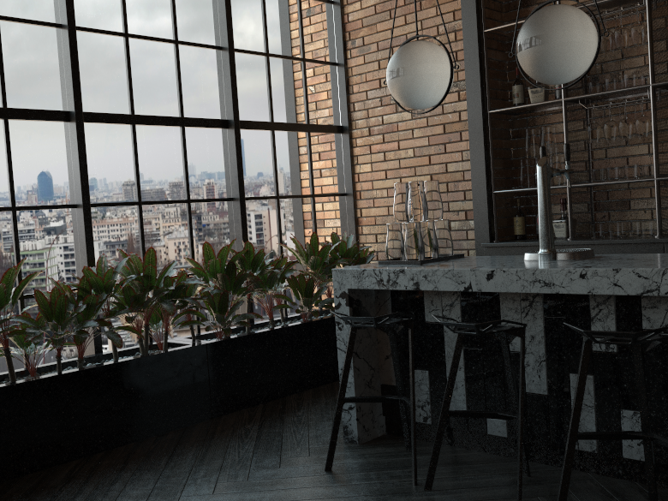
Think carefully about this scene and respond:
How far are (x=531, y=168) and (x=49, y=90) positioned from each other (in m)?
3.30

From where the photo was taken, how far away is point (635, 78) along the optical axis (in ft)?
15.8

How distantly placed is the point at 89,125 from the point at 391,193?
245cm

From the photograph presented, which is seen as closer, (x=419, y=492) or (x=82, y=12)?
(x=419, y=492)

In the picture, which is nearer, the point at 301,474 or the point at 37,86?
the point at 301,474

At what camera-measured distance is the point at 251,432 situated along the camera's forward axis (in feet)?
13.8

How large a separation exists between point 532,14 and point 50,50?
2.77 metres

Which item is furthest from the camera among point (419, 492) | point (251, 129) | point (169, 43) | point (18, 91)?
point (251, 129)

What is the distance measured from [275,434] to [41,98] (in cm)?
236

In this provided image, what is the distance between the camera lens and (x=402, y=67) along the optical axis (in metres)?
3.71

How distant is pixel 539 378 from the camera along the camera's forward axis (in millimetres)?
3378

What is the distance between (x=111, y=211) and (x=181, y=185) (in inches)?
22.5

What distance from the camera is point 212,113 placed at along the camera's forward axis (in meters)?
5.32

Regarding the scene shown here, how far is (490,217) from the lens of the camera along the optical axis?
18.0 feet

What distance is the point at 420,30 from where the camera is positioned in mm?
5754

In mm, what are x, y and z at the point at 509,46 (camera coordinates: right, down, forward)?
(1302, -1516, 5703)

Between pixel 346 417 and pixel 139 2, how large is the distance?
2.97 metres

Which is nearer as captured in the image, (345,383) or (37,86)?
(345,383)

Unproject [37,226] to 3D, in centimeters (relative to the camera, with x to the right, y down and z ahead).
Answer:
(-172, -14, 435)

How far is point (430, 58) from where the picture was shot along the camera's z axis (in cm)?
369

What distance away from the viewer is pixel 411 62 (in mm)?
3694

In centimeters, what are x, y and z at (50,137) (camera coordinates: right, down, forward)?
(-167, -67, 442)

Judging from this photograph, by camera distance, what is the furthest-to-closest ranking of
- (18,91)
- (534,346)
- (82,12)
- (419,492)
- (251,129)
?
1. (251,129)
2. (82,12)
3. (18,91)
4. (534,346)
5. (419,492)
